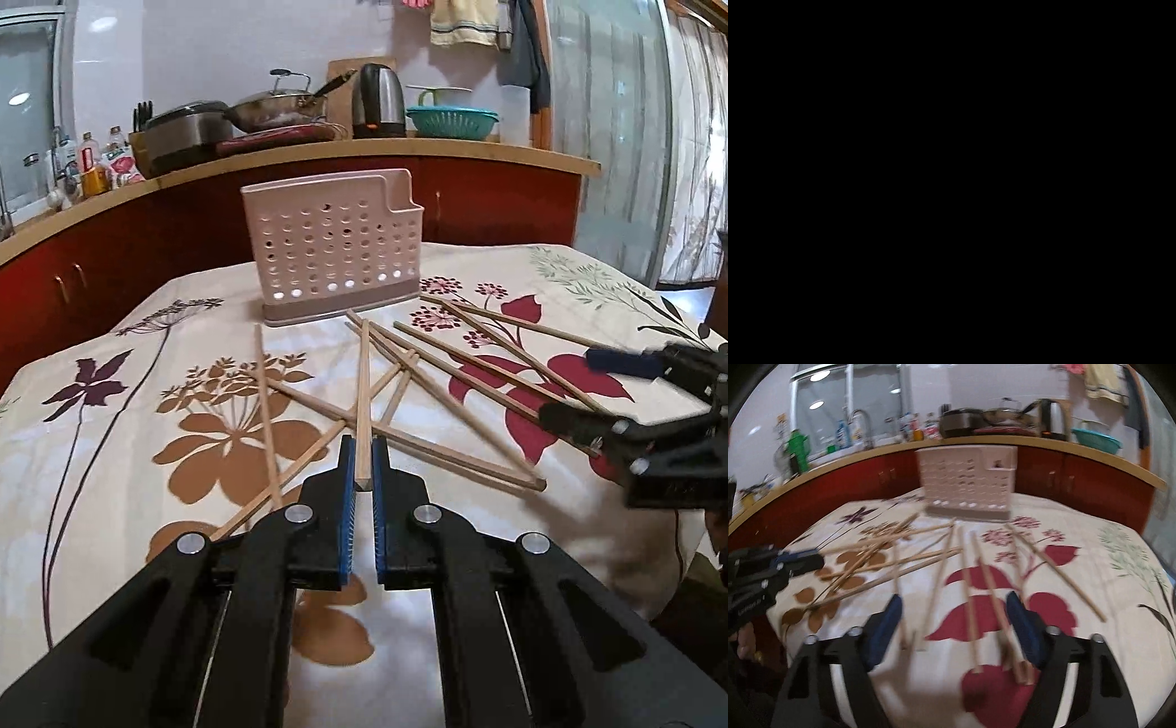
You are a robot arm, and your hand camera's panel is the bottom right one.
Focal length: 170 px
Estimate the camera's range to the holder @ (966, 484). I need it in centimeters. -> 30 centimeters
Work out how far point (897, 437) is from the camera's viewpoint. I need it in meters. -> 1.10 meters
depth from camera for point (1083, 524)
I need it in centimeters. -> 30 centimeters
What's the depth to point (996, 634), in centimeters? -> 15 centimeters
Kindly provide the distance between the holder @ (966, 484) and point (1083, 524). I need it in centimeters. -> 28 centimeters
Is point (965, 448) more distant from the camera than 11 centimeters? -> Yes
